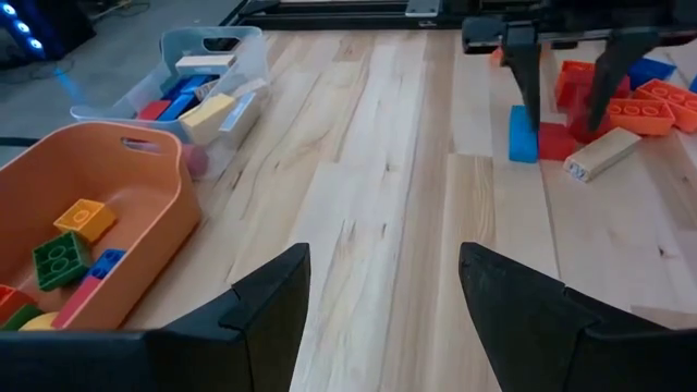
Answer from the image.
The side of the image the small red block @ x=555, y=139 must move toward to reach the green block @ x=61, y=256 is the left.
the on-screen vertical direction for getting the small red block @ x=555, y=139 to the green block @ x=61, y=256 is down
